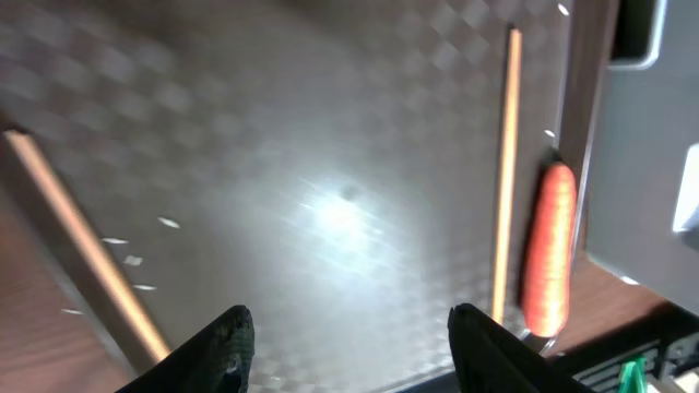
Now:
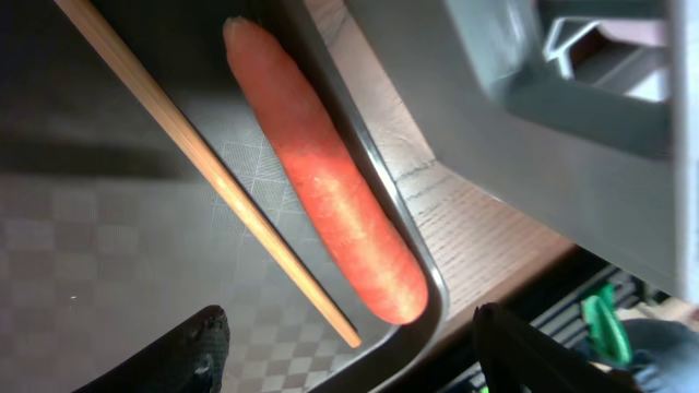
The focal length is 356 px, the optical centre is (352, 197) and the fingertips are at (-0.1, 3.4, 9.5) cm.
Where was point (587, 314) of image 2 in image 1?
[623, 374]
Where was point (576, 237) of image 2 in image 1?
[678, 300]
